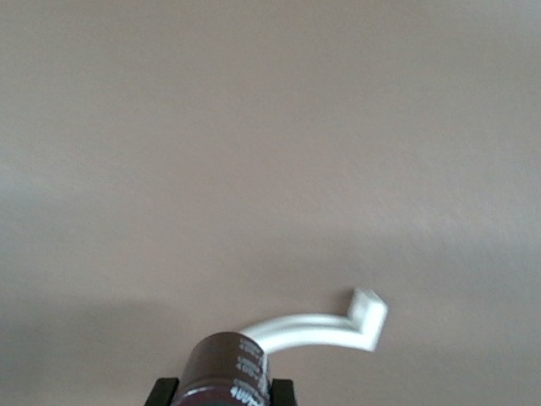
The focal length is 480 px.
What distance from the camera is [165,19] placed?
25.6 centimetres

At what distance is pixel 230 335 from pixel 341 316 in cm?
10.5

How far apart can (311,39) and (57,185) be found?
0.155 metres

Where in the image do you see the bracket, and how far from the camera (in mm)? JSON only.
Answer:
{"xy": [310, 332], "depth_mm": 239}

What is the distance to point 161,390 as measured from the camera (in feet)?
0.480

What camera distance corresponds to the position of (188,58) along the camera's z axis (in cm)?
25.6

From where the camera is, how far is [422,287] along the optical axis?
0.869ft

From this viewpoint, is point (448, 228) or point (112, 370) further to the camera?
point (448, 228)

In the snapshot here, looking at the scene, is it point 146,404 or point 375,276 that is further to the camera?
point 375,276

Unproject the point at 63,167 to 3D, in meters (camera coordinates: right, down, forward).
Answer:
(-0.108, -0.018, 0.245)

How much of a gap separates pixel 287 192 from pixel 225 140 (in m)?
0.043

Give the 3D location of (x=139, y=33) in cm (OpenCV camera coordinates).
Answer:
(-6.8, -8.8, 25.4)

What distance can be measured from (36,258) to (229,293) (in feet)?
0.335

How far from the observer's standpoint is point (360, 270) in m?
0.261

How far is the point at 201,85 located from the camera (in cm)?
25.6

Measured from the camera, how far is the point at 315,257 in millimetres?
259

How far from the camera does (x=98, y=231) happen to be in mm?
246

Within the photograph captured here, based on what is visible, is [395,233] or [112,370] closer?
[112,370]
